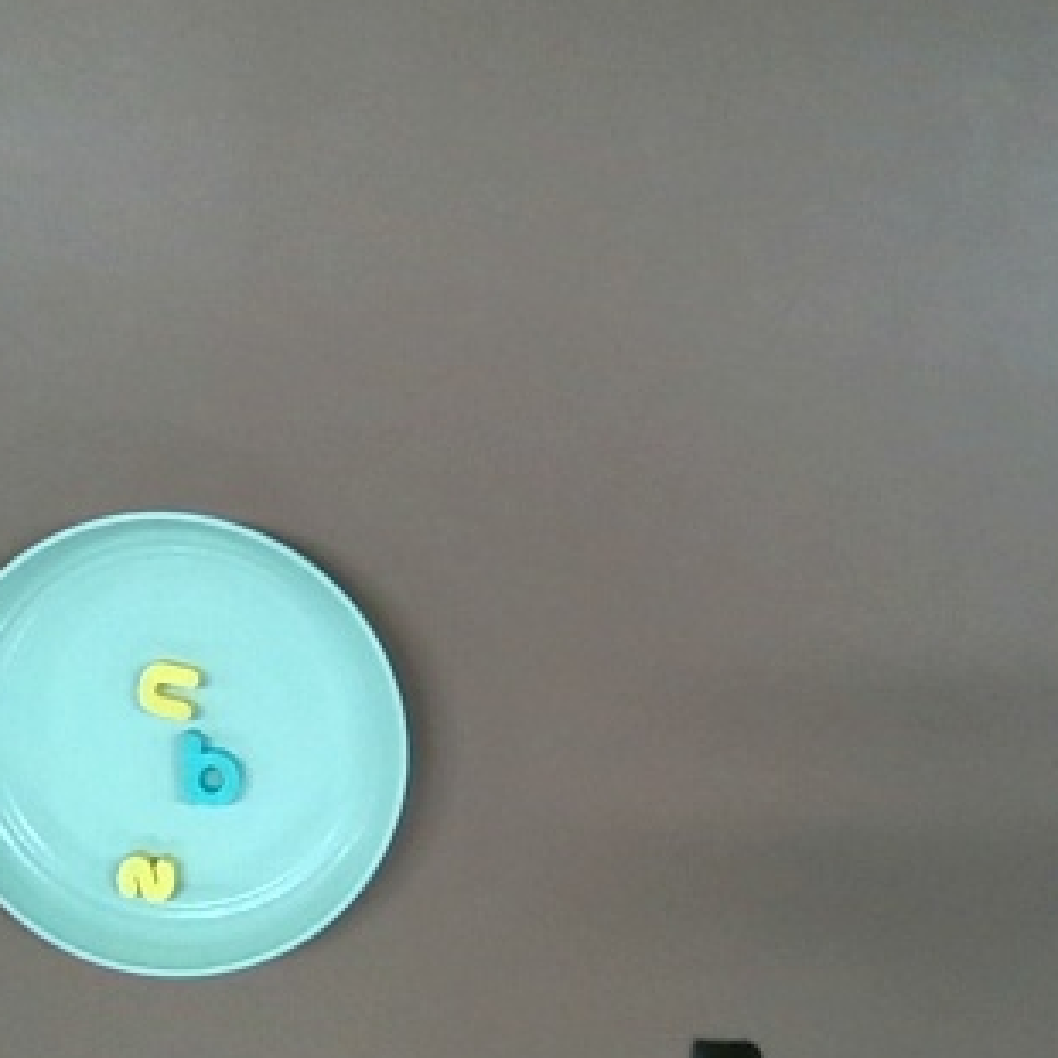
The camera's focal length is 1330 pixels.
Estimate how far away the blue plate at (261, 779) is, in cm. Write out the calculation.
Physical span ≈ 19.9 cm
Edges: (167, 513), (167, 974)
Span in the image = 974 - 513 = 461 px
Distance = focal length × physical span / span in the image = 1330 × 19.9 / 461 = 57.4 cm
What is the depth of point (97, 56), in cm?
52.2
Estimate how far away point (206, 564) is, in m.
0.546
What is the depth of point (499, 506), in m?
0.549
